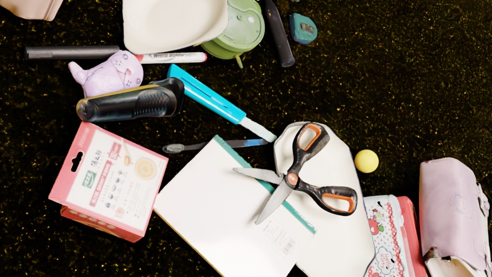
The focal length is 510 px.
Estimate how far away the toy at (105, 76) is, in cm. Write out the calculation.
Edges: (75, 80), (141, 65)
True size parallel to the image plane ≈ 9.6 cm
Size in the image = sqrt((141 - 75)^2 + (80 - 65)^2) = 68 px
Distance = focal length * true size / size in the image = 510 * 9.6 / 68 = 72.0 cm
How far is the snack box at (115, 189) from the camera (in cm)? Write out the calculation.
Edges: (62, 164), (153, 204)
True size parallel to the image plane ≈ 12.8 cm
Size in the image = sqrt((153 - 62)^2 + (204 - 164)^2) = 99 px
Distance = focal length * true size / size in the image = 510 * 12.8 / 99 = 65.9 cm
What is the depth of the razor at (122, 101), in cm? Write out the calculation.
Edges: (77, 115), (183, 89)
True size parallel to the image plane ≈ 14.9 cm
Size in the image = sqrt((183 - 77)^2 + (115 - 89)^2) = 109 px
Distance = focal length * true size / size in the image = 510 * 14.9 / 109 = 69.7 cm
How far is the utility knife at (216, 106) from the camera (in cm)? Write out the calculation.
Edges: (168, 70), (270, 141)
True size parallel to the image plane ≈ 19.8 cm
Size in the image = sqrt((270 - 168)^2 + (141 - 70)^2) = 124 px
Distance = focal length * true size / size in the image = 510 * 19.8 / 124 = 81.4 cm
